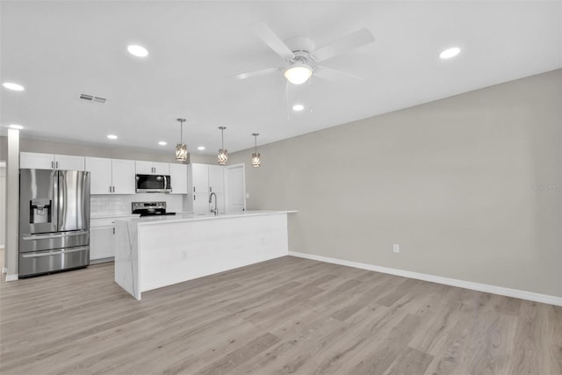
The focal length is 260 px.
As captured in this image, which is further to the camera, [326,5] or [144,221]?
[144,221]

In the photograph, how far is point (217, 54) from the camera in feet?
7.35

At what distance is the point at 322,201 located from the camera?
485 centimetres

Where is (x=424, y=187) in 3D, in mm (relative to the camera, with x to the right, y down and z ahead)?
(1996, 0, 3588)

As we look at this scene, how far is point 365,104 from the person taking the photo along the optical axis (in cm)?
363

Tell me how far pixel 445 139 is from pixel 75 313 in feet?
16.0

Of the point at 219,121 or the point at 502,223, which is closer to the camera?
the point at 502,223

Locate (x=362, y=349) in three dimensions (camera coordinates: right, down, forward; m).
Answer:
(0.64, 1.28, 2.04)

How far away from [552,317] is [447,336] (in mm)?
1184

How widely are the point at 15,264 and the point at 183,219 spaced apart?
301 cm

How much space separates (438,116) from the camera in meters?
3.47

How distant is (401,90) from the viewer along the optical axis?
10.3 feet

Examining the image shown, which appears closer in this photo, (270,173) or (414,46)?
(414,46)

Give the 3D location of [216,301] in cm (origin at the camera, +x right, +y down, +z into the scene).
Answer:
(-75, 133, 301)

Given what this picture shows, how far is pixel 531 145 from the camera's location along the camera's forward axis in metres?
2.84

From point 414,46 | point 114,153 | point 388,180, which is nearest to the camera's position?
point 414,46

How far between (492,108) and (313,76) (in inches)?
87.3

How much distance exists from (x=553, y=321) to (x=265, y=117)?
3.97 meters

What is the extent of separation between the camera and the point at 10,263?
410 cm

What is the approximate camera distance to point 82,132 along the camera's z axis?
452 cm

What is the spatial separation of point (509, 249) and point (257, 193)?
4.60 meters

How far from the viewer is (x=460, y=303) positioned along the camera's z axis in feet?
9.21

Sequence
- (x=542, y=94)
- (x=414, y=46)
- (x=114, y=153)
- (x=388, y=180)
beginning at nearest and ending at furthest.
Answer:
(x=414, y=46) < (x=542, y=94) < (x=388, y=180) < (x=114, y=153)
